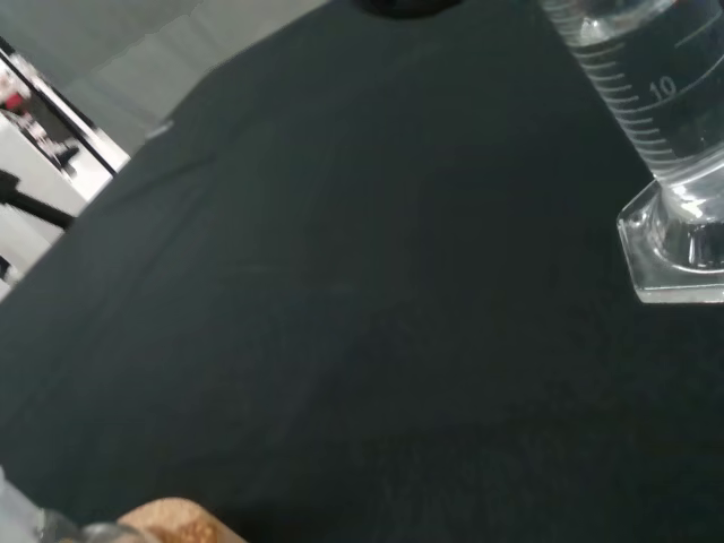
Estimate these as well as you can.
In this image, the depth of the point at column 184, row 492 is roughly 0.291 m.
In this image, the depth of the point at column 464, row 416 is roughly 0.234 m.
The distance between the lens and the point at column 605, row 106 is 0.324 m.
From the viewpoint of this photo, the point at column 5, row 151 is 2.531 m away.
The camera is separated from the point at column 289, row 322 by 0.344 m.
